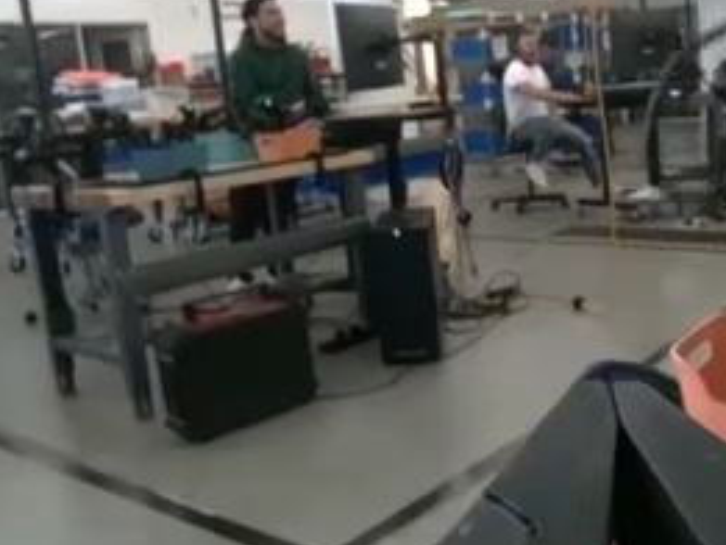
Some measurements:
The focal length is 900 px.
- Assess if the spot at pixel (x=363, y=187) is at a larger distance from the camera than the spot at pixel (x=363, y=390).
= yep
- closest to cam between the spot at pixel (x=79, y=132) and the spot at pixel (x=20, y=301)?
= spot at pixel (x=79, y=132)
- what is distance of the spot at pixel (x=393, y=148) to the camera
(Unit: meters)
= 4.49
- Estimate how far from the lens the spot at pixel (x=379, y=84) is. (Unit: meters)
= 4.82
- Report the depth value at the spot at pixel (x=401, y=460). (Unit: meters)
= 2.84
